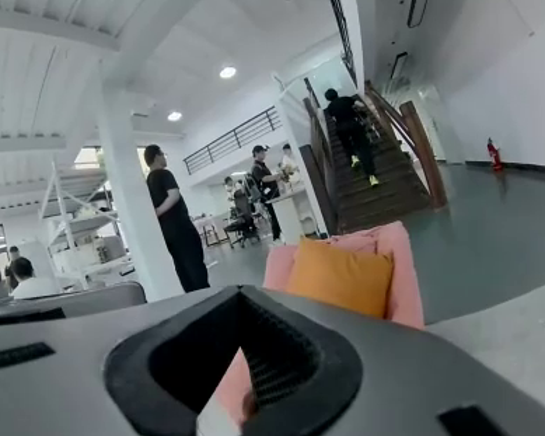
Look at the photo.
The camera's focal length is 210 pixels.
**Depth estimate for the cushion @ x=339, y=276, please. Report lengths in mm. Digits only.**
741

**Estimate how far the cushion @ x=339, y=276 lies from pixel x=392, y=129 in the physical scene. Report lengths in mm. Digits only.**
3889

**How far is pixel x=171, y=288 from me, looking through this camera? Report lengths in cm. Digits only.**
164.3

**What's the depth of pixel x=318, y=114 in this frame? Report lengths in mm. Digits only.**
4822

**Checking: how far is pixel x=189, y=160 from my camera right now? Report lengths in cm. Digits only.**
719.0

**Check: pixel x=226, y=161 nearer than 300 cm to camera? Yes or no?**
no

